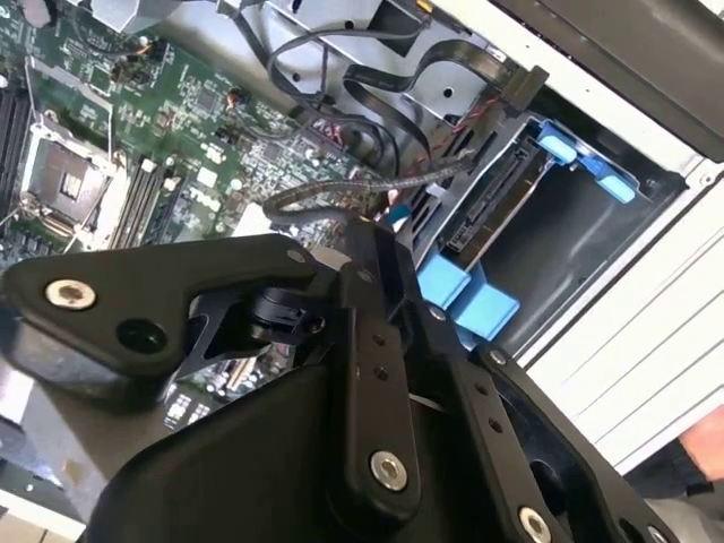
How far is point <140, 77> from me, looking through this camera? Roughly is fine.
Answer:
33 centimetres
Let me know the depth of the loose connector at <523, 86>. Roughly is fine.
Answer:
14 centimetres
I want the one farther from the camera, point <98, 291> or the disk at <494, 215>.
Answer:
the disk at <494, 215>
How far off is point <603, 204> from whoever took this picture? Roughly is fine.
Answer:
23 centimetres
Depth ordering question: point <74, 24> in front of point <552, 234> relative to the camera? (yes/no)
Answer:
no
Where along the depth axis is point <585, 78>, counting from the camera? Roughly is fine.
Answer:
16 centimetres
